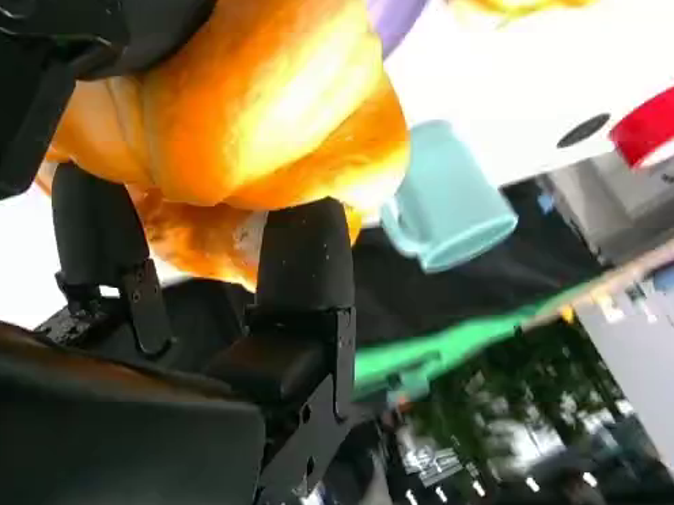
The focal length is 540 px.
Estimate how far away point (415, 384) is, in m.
1.385
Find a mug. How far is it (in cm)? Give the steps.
Pixel: (447, 216)
Endpoints: (388, 235), (478, 169)
Size in pixels = √((478 - 388)² + (235 - 169)²) = 112 px
True size ≈ 8.6 cm
Distance from the camera = focal length × true size / size in pixels = 540 × 8.6 / 112 = 41.5 cm
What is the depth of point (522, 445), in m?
3.626
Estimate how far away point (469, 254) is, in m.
0.442
